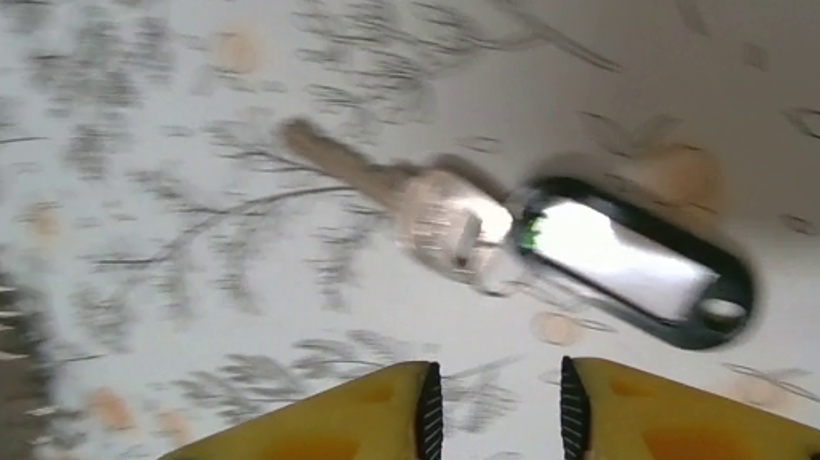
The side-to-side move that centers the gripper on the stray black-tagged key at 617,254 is 0.02 m right.
